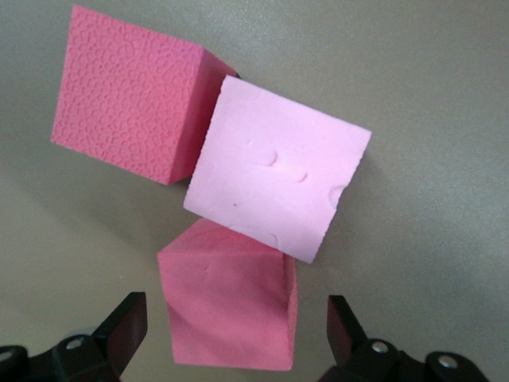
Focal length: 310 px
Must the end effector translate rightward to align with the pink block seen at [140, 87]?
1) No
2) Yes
1
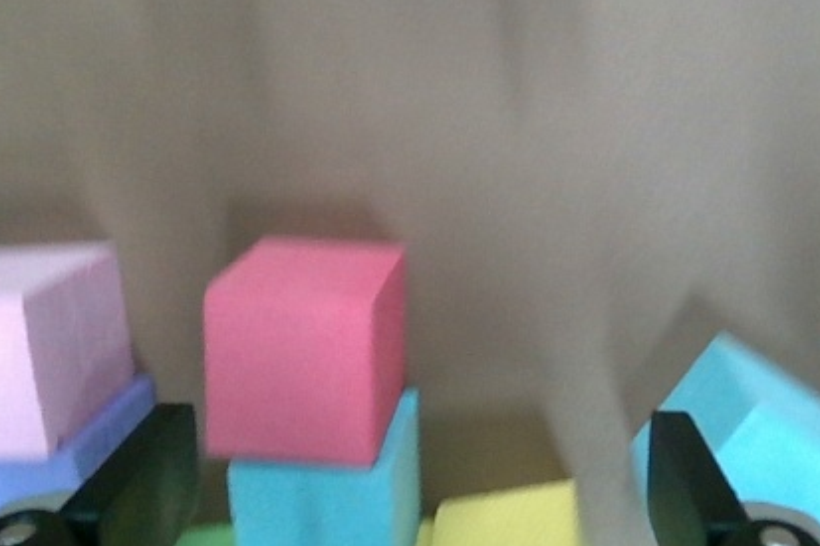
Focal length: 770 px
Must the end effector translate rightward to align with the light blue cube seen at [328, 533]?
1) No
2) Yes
1
